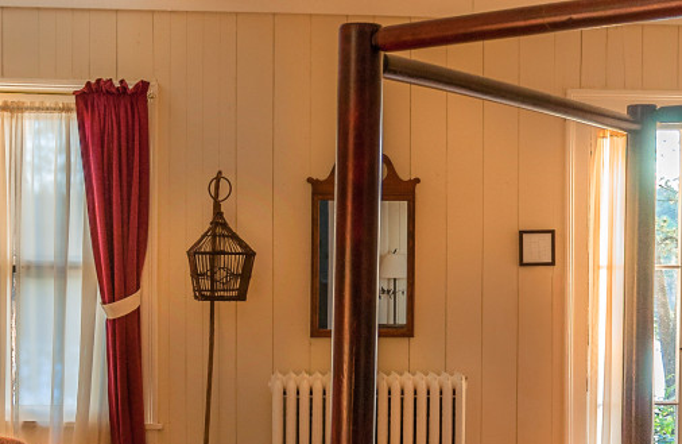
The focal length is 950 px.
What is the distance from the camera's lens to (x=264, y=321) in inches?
186

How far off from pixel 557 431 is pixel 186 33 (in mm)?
2725

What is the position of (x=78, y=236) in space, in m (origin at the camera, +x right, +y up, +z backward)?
(-1.30, -0.07, -4.70)

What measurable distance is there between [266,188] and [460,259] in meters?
1.04

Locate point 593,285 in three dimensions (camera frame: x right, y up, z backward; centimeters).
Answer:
(127, -32, -483)

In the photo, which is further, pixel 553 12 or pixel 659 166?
pixel 659 166

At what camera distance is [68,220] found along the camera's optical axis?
467 centimetres

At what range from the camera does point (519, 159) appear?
483cm

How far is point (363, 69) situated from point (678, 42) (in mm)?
3737

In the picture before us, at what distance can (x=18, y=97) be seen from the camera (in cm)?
474

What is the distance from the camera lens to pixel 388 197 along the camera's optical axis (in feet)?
15.6

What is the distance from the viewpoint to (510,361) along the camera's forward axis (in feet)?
15.8

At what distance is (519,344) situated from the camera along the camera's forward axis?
15.8ft

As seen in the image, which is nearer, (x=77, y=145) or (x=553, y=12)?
(x=553, y=12)

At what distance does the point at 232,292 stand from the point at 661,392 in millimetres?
2210

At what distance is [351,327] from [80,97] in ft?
11.1

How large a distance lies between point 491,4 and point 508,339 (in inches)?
66.2

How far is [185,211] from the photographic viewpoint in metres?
4.73

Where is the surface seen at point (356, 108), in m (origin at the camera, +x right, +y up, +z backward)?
(0.03, 0.19, -1.59)

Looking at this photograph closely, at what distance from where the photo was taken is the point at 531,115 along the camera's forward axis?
4853 millimetres
